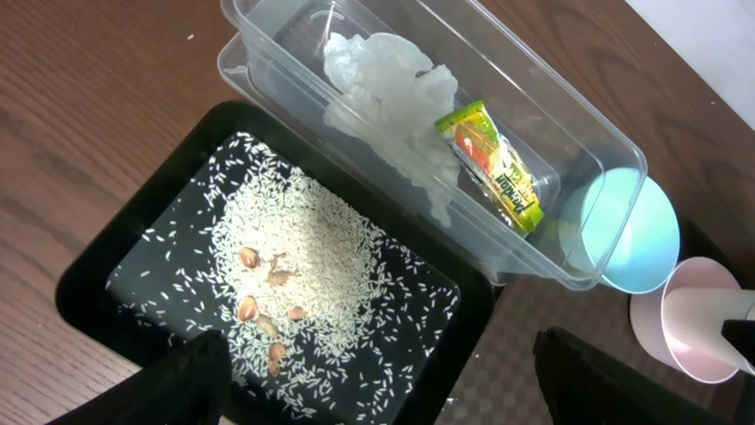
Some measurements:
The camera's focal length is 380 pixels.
How far does the TCP still need to travel forward to reach the level of the cup at 643,259?
10.0 in

Where is the cup at 643,259 left-right relative to the gripper fingers, and how far?
Right by 10.5 in

Work out how far left or right the black rice tray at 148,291 is from the claw.
Left by 6.8 in

Along the approach axis only, how far from the fingertips to the black rice tray?
6.2 in

